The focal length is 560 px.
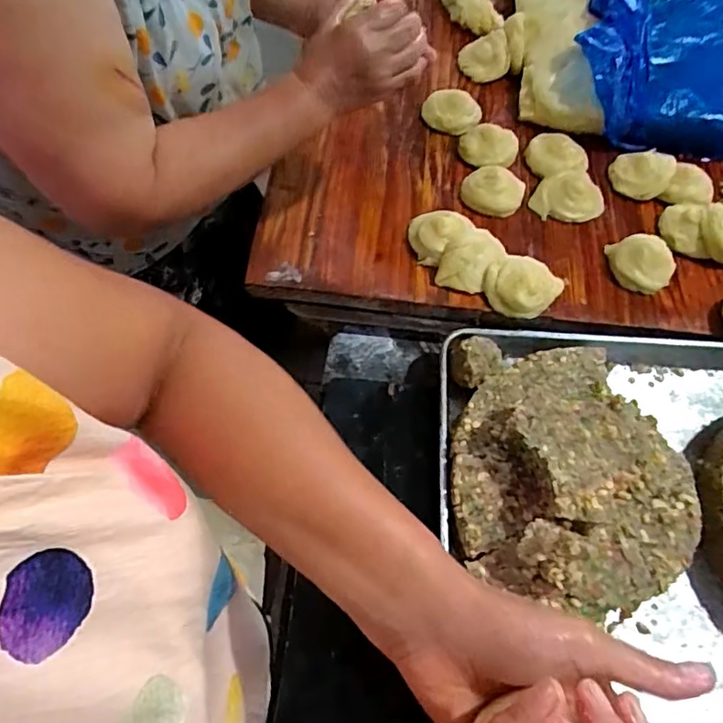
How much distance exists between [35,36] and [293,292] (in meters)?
0.39

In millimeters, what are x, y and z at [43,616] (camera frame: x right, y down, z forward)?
(-106, 85, 188)

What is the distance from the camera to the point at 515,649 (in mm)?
251

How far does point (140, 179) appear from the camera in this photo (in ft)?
1.59

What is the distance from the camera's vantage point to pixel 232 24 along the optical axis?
605 mm

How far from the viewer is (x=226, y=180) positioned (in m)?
0.53

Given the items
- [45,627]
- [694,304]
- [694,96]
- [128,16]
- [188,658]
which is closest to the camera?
[45,627]

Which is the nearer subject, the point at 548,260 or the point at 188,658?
the point at 188,658

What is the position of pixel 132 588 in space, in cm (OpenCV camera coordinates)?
(-9.2, 9.1, 22.4)

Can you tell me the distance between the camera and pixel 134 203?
1.638 feet

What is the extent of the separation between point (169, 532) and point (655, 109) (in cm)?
85.4

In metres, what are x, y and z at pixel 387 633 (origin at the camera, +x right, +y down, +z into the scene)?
(0.013, 0.131, 0.270)

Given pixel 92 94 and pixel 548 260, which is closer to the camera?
pixel 92 94

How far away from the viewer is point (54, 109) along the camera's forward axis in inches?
16.03

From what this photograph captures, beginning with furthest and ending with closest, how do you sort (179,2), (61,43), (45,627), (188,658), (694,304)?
1. (694,304)
2. (179,2)
3. (61,43)
4. (188,658)
5. (45,627)

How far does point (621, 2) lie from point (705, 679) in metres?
0.87

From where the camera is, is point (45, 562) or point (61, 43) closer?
point (45, 562)

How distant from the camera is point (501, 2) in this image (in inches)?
38.53

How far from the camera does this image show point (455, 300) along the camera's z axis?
0.69m

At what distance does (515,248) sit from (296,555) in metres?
0.54

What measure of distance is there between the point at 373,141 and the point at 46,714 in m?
0.78

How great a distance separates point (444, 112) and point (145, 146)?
51.3cm

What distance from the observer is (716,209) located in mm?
713
